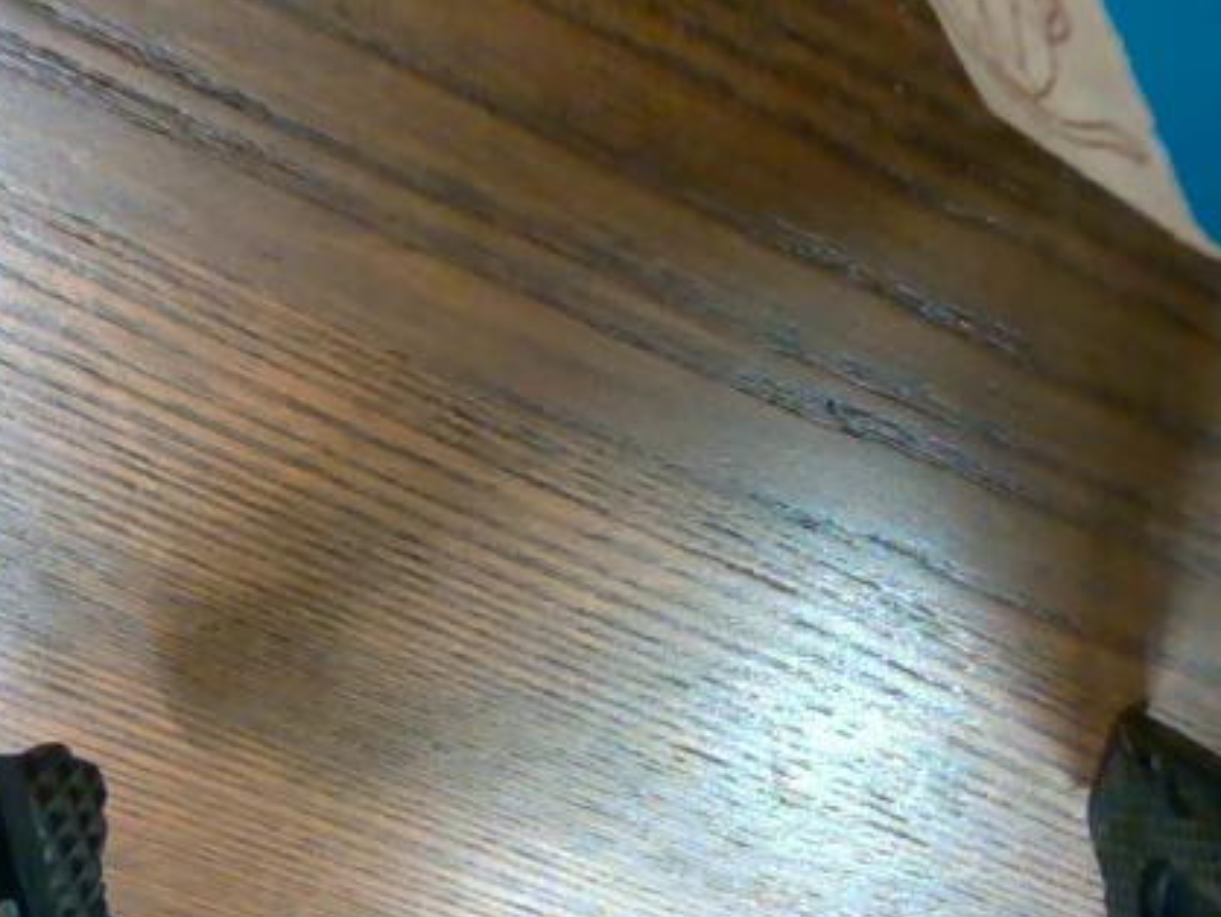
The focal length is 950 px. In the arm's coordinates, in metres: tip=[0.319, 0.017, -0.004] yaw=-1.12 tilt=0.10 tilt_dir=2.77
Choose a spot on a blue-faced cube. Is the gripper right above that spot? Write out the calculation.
Blue-faced cube: at (1210, 51)
Going straight down, the gripper lands at: (564, 740)
Error right in the image ≈ 0.027 m
Error up in the image ≈ 0.072 m
Image right, in the arm's axes = (cos(yaw), sin(yaw)) = (cos(-1.12), sin(-1.12)) = (0.436, -0.900)
Image up, in the arm's axes = (-sin(yaw), cos(yaw)) = (0.900, 0.436)
Move = error right × image right + error up × image up = 0.027 × (0.436, -0.900) + 0.072 × (0.900, 0.436) = (0.077, 0.007) m
Goal = tip + move = (0.319, 0.017) + (0.077, 0.007) = (0.396, 0.024) m
Length of the move = √(0.077² + 0.007²) = 0.077 m
Lined up (within 0.02 m)? 0.077 ≥ 0.02, so no
